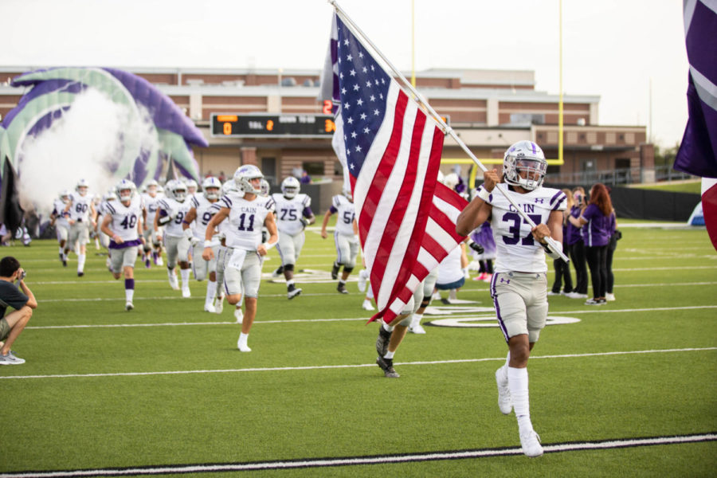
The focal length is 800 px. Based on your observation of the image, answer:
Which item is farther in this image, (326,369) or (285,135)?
(285,135)

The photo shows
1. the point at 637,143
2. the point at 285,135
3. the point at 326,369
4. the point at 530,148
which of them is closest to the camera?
the point at 530,148

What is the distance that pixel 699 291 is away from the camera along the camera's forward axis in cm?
1334

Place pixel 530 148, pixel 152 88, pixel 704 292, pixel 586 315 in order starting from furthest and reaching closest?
pixel 152 88 > pixel 704 292 > pixel 586 315 > pixel 530 148

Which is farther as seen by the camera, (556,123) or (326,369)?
(556,123)

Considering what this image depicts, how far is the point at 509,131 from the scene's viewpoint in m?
55.1

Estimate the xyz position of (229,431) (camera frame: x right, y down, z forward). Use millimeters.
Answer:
(-915, 1368, 5719)

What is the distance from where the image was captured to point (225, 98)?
59.8 metres

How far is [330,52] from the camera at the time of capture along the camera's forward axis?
31.4ft

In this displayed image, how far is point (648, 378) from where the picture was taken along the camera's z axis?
7211 millimetres

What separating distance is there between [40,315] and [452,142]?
4315 cm

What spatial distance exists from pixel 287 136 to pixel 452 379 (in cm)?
3617

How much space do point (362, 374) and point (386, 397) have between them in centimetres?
99

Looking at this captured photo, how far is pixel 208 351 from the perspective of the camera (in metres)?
8.77

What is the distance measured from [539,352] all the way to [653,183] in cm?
4353

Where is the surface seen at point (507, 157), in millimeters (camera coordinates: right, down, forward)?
(1035, -569, 5602)

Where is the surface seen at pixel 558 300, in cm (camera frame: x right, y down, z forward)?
(321, 99, 1295)

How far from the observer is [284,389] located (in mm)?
6984

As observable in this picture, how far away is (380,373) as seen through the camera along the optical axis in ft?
24.9

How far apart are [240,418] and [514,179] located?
105 inches

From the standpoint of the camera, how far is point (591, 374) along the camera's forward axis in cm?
739

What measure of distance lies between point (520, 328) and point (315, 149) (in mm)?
48467

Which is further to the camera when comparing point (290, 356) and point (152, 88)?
point (152, 88)
